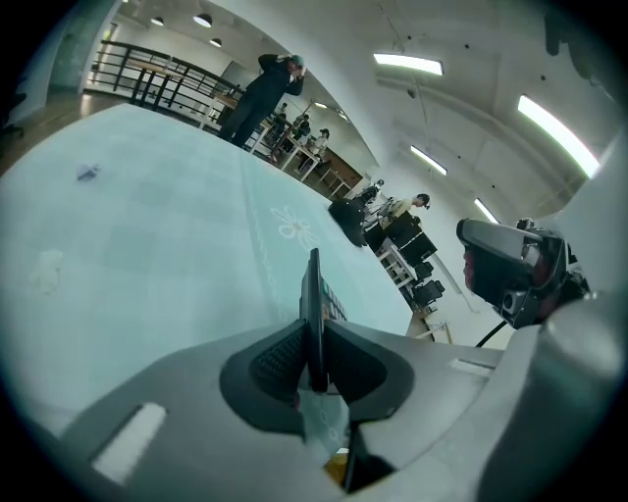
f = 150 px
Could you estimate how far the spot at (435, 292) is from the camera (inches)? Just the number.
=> 121.5
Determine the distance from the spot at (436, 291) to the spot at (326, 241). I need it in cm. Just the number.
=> 421.4
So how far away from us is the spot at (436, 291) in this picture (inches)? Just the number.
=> 121.4
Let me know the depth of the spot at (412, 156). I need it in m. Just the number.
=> 4.145
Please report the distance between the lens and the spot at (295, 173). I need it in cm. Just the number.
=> 403.7
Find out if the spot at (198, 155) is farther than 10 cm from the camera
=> Yes
